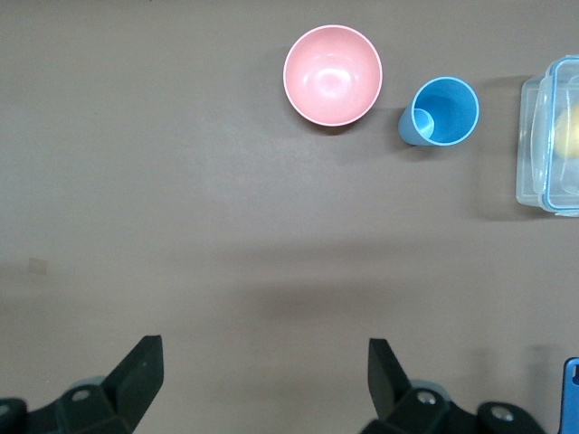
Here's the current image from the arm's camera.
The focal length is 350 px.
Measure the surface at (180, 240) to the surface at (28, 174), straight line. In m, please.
0.261 meters

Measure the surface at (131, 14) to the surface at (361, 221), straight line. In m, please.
0.472 meters

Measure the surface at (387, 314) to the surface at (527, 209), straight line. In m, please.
0.273 meters

